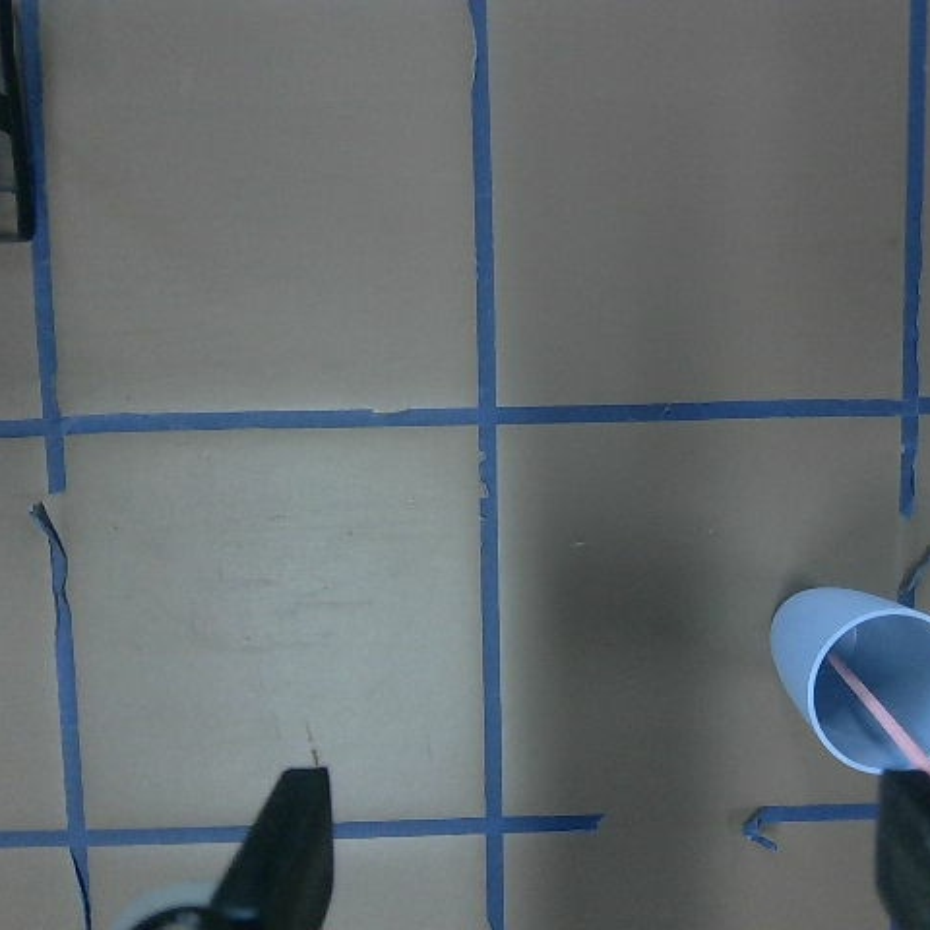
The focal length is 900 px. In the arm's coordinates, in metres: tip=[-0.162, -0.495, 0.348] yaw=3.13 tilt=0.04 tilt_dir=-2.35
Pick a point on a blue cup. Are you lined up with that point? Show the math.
Blue cup: pixel (907, 657)
Spot straight below the gripper: (533, 521)
Error right in the image ≈ 0.196 m
Error up in the image ≈ -0.067 m
Image right, in the arm's axes = (cos(yaw), sin(yaw)) = (cos(3.13), sin(3.13)) = (-1.000, 0.012)
Image up, in the arm's axes = (-sin(yaw), cos(yaw)) = (-0.012, -1.000)
Move = error right · image right + error up · image up = 0.196 · (-1.000, 0.012) + (-0.067) · (-0.012, -1.000) = (-0.195, 0.069) m
Target = tip + move = (-0.162, -0.495) + (-0.195, 0.069) = (-0.357, -0.426) m
Distance to move = √((-0.195)² + 0.069²) = 0.207 m
Lined up (within 0.02 m)? 0.207 ≥ 0.02, so no
